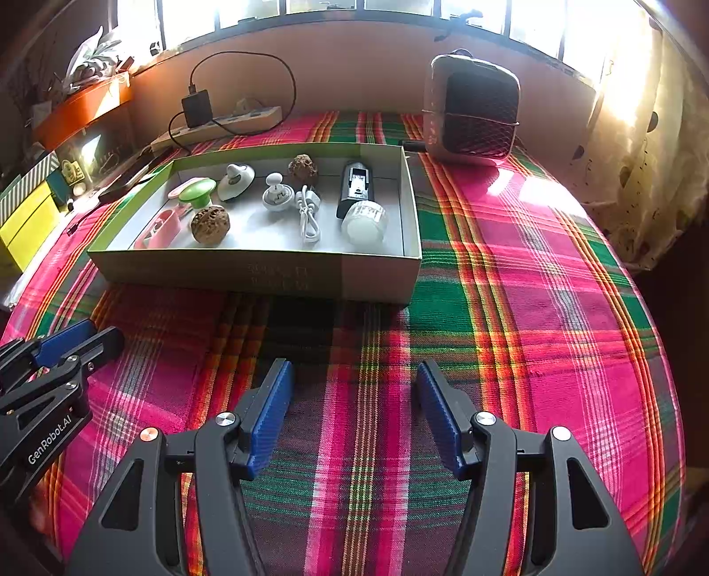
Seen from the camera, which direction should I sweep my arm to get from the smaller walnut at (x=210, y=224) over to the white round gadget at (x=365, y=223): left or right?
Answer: Right
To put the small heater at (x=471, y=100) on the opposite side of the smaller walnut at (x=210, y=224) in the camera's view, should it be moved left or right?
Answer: Left
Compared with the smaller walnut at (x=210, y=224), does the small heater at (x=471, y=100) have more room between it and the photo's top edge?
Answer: No
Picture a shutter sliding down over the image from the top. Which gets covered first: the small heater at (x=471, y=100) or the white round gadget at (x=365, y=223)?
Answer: The small heater
